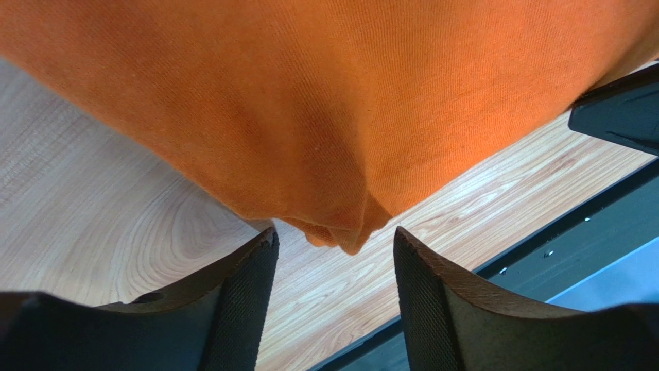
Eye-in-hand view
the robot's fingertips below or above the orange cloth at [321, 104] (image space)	below
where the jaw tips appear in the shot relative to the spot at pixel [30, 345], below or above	above
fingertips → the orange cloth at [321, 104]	2.6 inches
